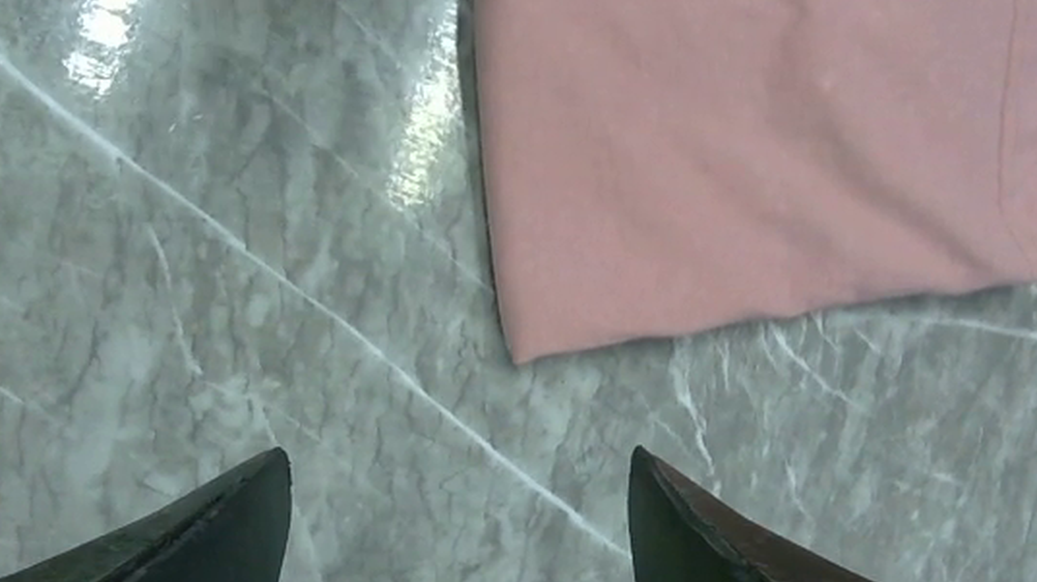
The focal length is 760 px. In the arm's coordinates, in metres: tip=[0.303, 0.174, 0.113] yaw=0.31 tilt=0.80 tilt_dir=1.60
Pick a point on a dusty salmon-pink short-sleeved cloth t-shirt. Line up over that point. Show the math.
Dusty salmon-pink short-sleeved cloth t-shirt: pixel (751, 118)
Where the gripper would land: (380, 397)
Error right in the image: about 0.122 m
Error up in the image: about 0.091 m
Image right, in the arm's axes = (cos(yaw), sin(yaw)) = (cos(0.31), sin(0.31)) = (0.952, 0.305)
Image up, in the arm's axes = (-sin(yaw), cos(yaw)) = (-0.305, 0.952)
Move = error right * image right + error up * image up = 0.122 * (0.952, 0.305) + 0.091 * (-0.305, 0.952) = (0.088, 0.124) m
New position = tip + move = (0.303, 0.174) + (0.088, 0.124) = (0.391, 0.298) m
Length of the move = sqrt(0.088^2 + 0.124^2) = 0.152 m
Lined up before the move (within 0.02 m)? 0.152 >= 0.02, so no
